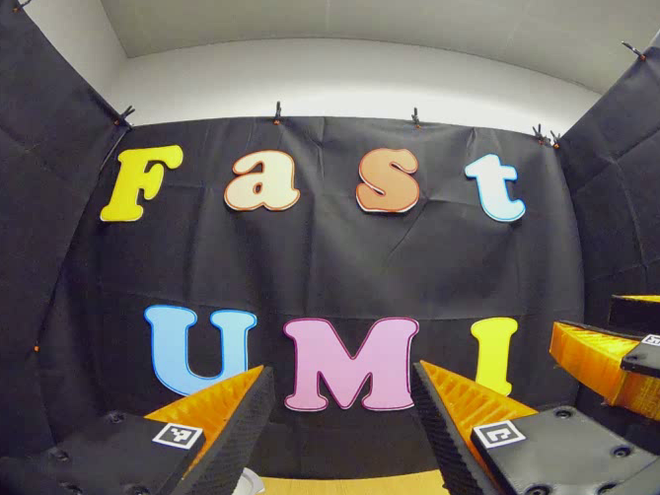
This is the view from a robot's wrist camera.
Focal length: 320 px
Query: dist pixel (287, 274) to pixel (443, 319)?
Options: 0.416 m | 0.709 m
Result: 0.416 m
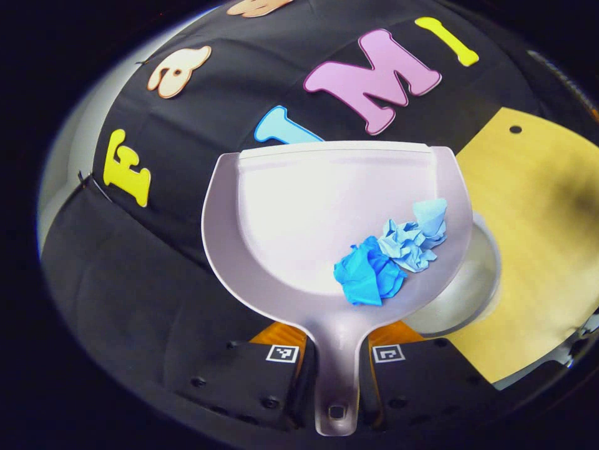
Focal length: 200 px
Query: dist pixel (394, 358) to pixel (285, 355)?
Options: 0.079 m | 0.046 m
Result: 0.046 m
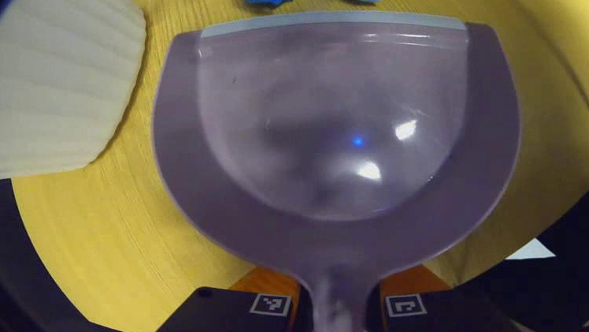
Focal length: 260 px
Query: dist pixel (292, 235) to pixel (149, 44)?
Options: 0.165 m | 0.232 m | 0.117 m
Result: 0.232 m
